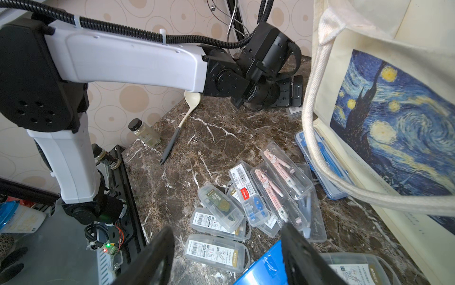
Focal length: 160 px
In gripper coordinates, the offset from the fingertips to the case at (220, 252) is 14 mm left, 226 mm down and 121 mm forward.
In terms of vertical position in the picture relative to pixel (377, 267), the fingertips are further up.
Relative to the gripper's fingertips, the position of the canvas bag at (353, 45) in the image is higher.
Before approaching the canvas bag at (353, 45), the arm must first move 158 mm right and 100 mm up.
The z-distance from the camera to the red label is 329 mm.
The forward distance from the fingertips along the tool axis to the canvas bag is 169 mm.
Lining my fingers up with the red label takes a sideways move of 37 mm right.
